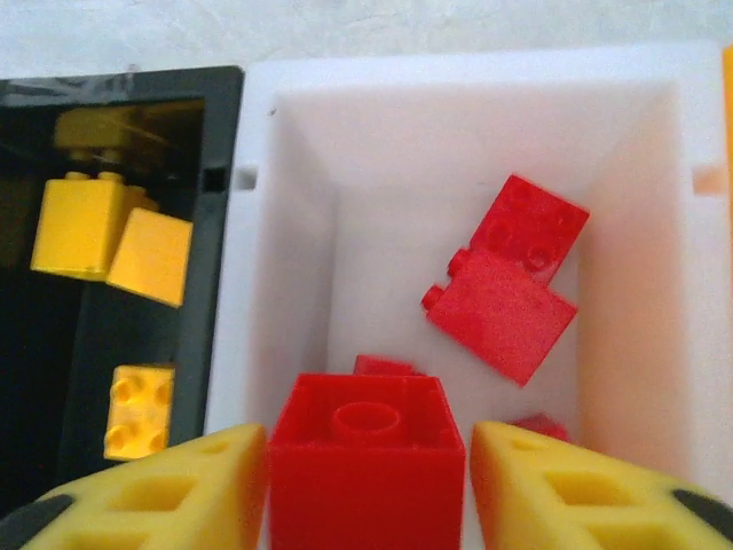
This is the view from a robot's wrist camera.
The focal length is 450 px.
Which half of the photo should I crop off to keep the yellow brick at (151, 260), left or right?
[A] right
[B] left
[A]
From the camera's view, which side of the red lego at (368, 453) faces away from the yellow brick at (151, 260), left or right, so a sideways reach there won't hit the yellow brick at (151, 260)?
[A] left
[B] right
[B]
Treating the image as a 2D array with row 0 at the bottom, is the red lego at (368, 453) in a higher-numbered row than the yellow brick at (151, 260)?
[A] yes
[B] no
[B]
